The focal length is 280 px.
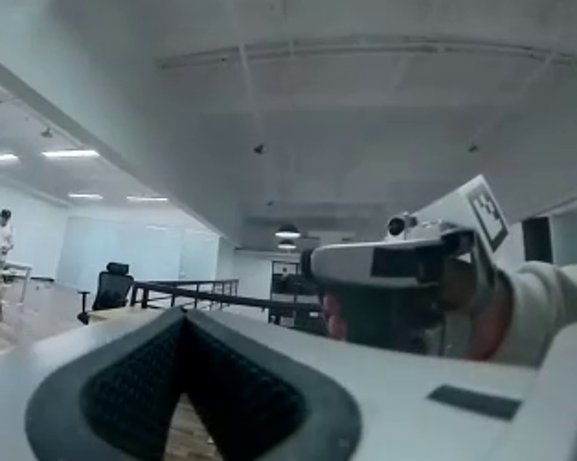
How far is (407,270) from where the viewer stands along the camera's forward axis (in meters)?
0.198

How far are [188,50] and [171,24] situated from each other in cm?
39.6

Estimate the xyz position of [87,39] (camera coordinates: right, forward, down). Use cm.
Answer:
(-146.1, 141.3, -148.4)

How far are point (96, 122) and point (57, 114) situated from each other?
380 millimetres

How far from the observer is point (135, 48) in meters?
2.070

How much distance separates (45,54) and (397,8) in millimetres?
3043

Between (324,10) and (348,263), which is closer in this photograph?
(348,263)

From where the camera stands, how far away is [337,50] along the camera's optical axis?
8.963 ft

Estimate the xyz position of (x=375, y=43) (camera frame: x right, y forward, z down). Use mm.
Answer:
(1054, 2648, -1875)

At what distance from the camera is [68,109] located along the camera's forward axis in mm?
1399

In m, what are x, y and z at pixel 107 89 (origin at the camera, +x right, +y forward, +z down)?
(-1.479, 1.795, -1.202)

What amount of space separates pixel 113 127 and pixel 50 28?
40.51 inches

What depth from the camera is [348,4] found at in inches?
85.01

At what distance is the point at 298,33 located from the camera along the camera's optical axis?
2.478 m

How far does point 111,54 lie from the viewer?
68.53 inches

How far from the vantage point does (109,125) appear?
1.913 metres

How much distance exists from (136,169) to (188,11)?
1.732 metres

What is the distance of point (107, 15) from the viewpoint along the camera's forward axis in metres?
1.559

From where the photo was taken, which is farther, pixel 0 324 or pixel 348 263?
pixel 0 324

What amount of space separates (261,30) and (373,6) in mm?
1110
